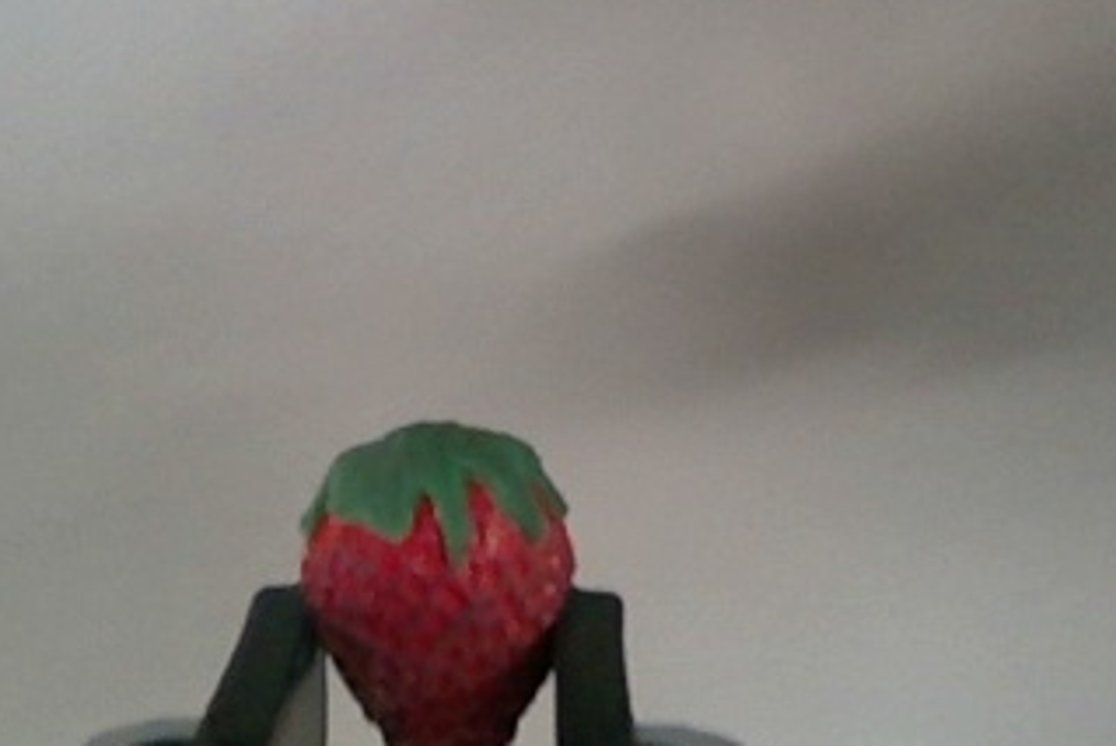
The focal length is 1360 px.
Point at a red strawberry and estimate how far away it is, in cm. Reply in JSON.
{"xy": [435, 572], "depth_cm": 14.2}
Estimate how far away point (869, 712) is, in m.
0.283
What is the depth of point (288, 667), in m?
0.141
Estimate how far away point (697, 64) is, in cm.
24.0
